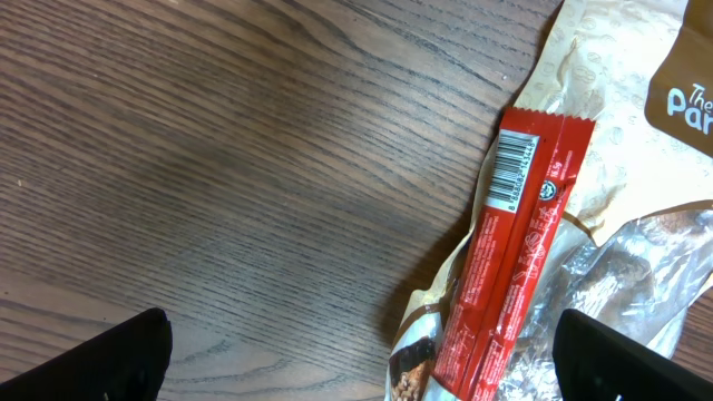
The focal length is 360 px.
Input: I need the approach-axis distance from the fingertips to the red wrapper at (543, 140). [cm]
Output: 6.9
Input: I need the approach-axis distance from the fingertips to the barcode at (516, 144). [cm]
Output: 7.3
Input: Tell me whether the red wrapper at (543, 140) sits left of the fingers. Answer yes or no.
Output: no
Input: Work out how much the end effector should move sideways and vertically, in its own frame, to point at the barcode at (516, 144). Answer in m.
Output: right by 0.066, up by 0.028
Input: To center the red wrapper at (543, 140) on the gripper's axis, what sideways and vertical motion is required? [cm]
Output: right by 7.5, up by 3.1
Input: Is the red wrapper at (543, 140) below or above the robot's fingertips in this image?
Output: above
